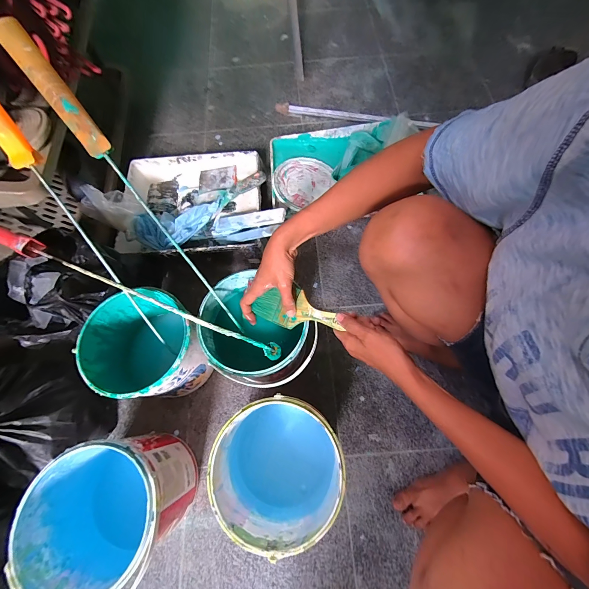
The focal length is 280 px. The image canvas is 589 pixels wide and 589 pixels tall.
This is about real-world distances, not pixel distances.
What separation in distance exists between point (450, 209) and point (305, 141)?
2.017 feet

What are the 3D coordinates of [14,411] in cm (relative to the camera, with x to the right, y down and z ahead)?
(-45.2, 18.8, 45.6)

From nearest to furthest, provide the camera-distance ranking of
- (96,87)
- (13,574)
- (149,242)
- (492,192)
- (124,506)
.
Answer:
(492,192) → (13,574) → (124,506) → (149,242) → (96,87)

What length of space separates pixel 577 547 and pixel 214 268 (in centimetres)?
70.6

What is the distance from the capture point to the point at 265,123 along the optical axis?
2.902 feet

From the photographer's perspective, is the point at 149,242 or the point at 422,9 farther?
the point at 422,9

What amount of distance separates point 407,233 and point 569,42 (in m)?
1.466

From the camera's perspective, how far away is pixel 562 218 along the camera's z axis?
0.217 meters

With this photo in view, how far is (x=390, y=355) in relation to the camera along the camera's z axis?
0.363 metres

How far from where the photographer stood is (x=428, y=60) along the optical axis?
968 millimetres

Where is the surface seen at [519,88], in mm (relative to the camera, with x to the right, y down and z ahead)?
(682, -626, 857)

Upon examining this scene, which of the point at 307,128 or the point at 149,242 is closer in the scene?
the point at 149,242

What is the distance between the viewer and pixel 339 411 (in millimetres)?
579

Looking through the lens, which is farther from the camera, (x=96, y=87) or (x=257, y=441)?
(x=96, y=87)

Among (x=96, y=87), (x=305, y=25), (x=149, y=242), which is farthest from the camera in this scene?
(x=305, y=25)

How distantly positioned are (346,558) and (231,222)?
0.707 m

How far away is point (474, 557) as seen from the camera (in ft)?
0.813

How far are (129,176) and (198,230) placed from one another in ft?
0.840

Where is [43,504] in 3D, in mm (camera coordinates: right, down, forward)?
(-364, 304, 410)

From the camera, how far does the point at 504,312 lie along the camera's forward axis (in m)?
0.255

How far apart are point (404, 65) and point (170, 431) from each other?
1.302 meters

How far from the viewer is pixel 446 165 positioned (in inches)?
11.78

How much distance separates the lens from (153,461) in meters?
0.429
